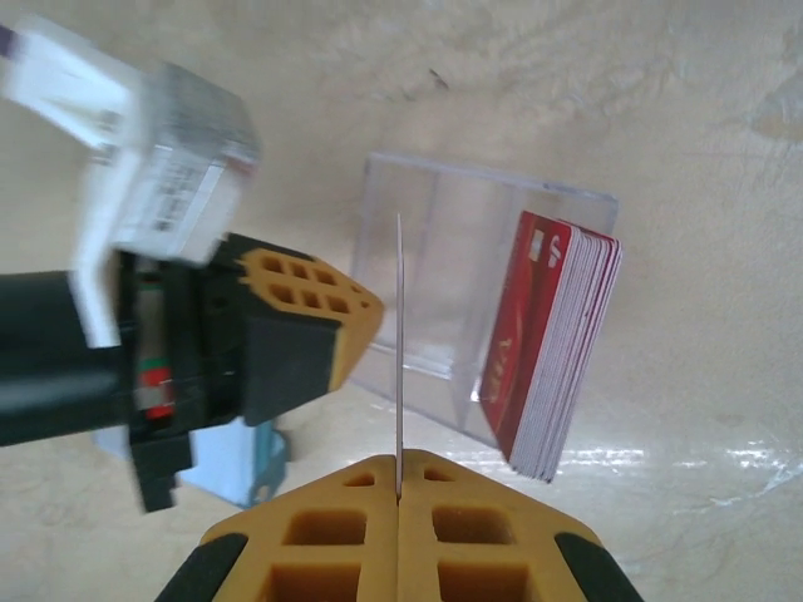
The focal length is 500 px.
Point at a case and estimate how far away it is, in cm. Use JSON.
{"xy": [458, 210], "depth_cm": 24.3}
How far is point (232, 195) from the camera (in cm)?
12.9
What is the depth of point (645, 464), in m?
0.233
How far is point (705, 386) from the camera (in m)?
0.217
